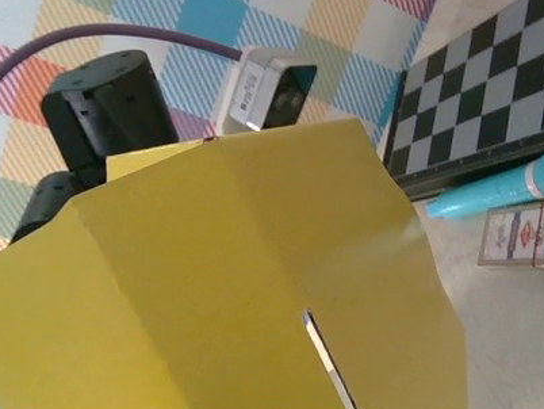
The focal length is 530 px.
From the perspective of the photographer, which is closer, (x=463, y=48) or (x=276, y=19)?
(x=463, y=48)

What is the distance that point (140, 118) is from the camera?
1.052 ft

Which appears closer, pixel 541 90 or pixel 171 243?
pixel 171 243

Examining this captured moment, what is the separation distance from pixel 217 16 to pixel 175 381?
0.76 metres

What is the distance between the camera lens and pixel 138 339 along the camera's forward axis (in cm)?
9.5

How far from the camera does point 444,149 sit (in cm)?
59.1

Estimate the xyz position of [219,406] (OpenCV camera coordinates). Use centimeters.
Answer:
(-1.0, 3.8, 9.6)

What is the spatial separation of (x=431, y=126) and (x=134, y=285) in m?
0.59

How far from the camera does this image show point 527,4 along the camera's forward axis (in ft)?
1.77

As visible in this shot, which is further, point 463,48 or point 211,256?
point 463,48

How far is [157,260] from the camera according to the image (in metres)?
0.10

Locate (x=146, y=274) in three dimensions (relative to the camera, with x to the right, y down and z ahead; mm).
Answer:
(-23, 13, 96)

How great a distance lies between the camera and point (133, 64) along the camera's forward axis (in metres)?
0.31

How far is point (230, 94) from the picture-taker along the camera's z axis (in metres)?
0.29

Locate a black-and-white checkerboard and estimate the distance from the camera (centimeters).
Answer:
[537,54], 50.2 centimeters

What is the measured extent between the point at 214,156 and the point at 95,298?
0.04 meters

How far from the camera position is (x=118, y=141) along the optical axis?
1.054 ft

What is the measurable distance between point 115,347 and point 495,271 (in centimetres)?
49.2

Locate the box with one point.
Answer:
(253, 298)
